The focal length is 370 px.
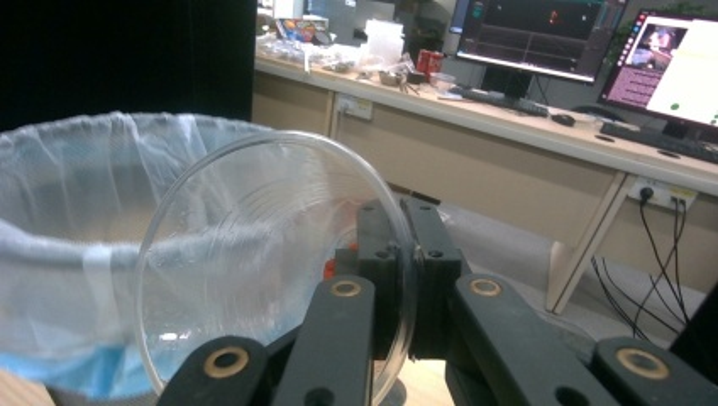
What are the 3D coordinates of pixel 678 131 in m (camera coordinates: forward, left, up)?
(1.397, -1.223, 0.274)

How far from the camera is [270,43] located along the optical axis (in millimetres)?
1698

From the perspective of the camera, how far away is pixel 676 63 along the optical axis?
1.317 m

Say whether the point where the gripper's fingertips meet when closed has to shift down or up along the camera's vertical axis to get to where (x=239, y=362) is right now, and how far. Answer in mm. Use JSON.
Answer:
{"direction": "down", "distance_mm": 17}

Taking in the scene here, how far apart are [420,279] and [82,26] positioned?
45.24 inches

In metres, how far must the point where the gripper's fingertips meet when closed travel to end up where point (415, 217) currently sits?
0.016

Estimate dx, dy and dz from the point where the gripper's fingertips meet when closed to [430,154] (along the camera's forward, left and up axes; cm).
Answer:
(140.4, -29.0, 20.4)

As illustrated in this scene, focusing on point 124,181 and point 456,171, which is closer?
point 124,181

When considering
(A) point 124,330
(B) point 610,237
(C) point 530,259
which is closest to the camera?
(A) point 124,330

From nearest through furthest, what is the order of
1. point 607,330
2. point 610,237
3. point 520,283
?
1. point 610,237
2. point 607,330
3. point 520,283

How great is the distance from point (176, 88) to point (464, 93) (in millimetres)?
1100

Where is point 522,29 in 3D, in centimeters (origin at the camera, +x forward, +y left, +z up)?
(149.5, -67.0, 70.9)

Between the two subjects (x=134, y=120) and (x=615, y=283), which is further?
(x=615, y=283)

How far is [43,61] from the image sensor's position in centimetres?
85.1

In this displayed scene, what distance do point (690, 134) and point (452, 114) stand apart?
89.9 centimetres

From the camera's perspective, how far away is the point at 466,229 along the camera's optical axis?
2049 millimetres

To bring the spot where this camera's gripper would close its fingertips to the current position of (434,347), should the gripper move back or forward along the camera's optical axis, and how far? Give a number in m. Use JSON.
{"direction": "back", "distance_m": 0.033}

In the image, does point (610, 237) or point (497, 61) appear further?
point (497, 61)

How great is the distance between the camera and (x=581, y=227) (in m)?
1.356

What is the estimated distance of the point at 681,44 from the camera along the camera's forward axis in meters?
1.291

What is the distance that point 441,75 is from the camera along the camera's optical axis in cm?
161.9

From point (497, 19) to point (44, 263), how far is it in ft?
5.660

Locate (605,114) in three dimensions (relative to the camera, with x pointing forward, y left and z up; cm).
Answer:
(162.7, -110.0, 39.5)

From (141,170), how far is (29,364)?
0.206 metres

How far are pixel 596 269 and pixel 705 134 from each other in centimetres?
77.5

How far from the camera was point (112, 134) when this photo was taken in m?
0.323

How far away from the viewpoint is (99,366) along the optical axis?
18.6 cm
